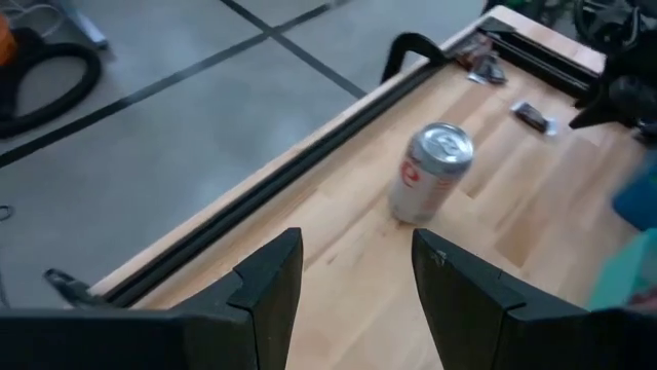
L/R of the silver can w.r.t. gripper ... right
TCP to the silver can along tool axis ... 21.8 cm
